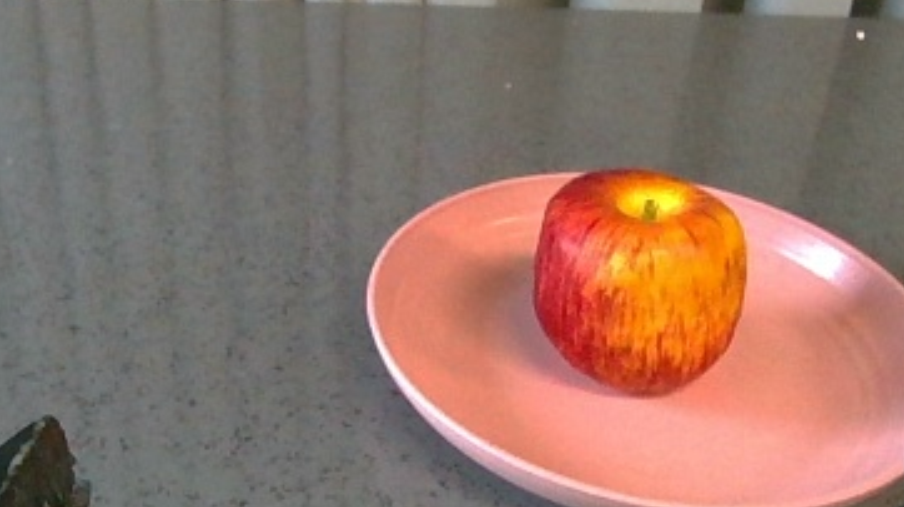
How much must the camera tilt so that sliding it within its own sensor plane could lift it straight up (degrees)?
31 degrees
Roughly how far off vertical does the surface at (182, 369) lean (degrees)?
90 degrees
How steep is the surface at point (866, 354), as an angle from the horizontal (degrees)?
34 degrees
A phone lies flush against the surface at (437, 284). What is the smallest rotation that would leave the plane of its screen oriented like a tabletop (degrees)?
35 degrees
